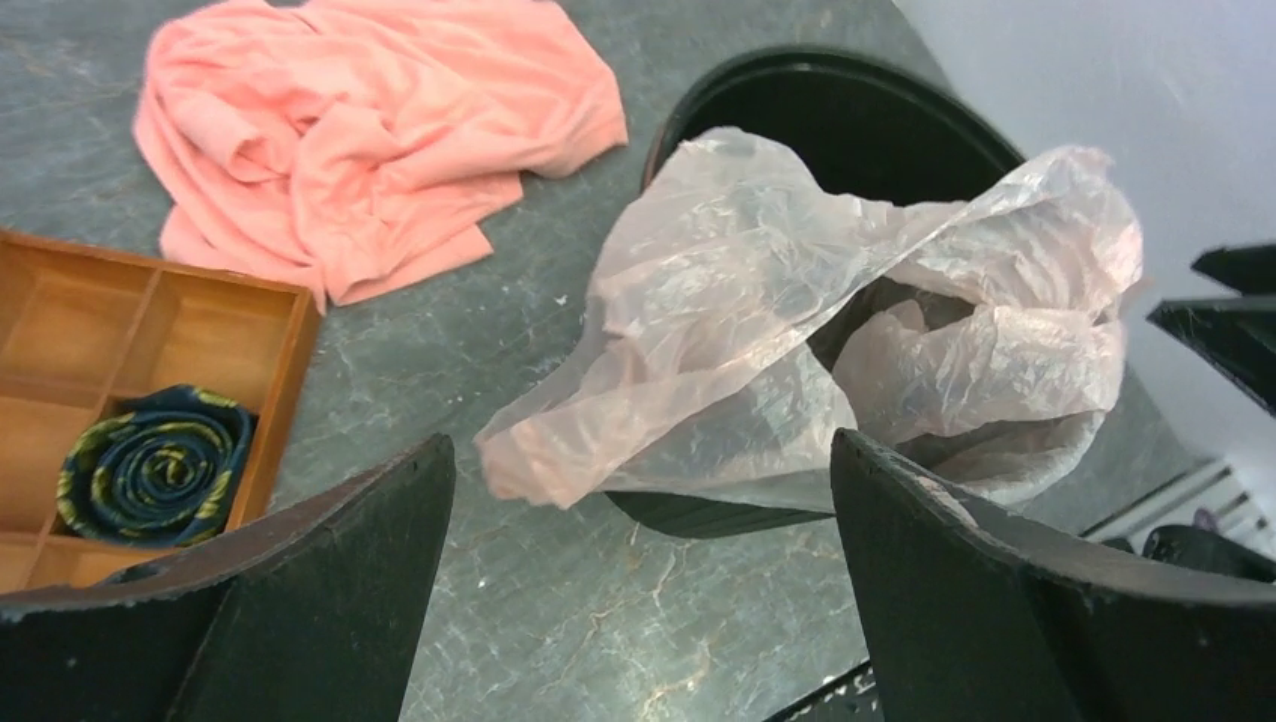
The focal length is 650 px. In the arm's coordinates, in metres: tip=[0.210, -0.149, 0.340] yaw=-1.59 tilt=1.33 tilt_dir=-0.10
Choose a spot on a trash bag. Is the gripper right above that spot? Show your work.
Trash bag: pixel (692, 405)
Spot straight below the gripper: (499, 592)
Error right in the image ≈ 0.035 m
Error up in the image ≈ 0.035 m
Image right, in the arm's axes = (cos(yaw), sin(yaw)) = (cos(-1.59), sin(-1.59)) = (-0.019, -1.000)
Image up, in the arm's axes = (-sin(yaw), cos(yaw)) = (1.000, -0.019)
Move = error right * image right + error up * image up = 0.035 * (-0.019, -1.000) + 0.035 * (1.000, -0.019) = (0.034, -0.036) m
Target = tip + move = (0.210, -0.149) + (0.034, -0.036) = (0.244, -0.185) m
Distance to move = sqrt(0.034^2 + (-0.036)^2) = 0.050 m
Lined up (within 0.02 m)? 0.050 >= 0.02, so no
